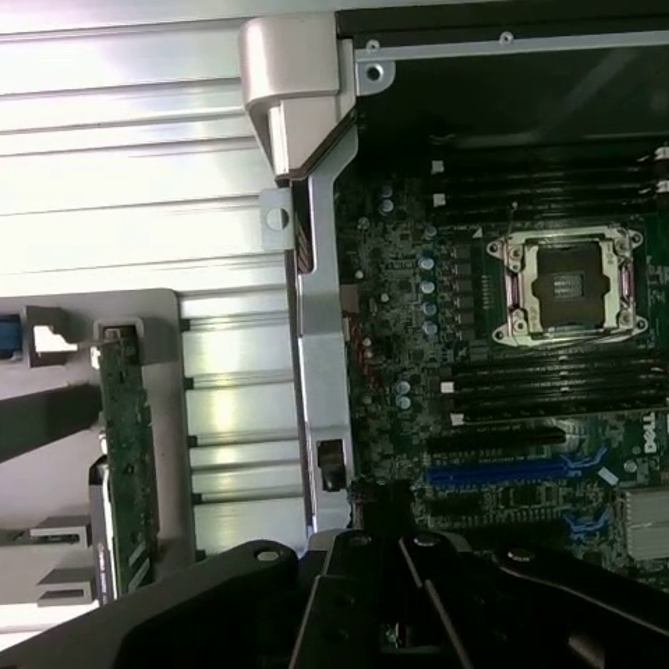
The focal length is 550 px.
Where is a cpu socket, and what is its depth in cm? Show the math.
Position in the image: (569, 278)
Opposite edges: (504, 289), (634, 282)
Span in pixels = √((634 - 504)² + (289 - 282)²) = 130 px
True span ≈ 8.4 cm
Depth = focal length × true span / span in pixels = 550 × 8.4 / 130 = 35.5 cm
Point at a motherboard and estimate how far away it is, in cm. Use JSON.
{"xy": [563, 319], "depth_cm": 35.1}
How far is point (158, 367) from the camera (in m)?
0.365
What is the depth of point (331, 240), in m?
0.217
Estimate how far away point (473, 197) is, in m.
0.345
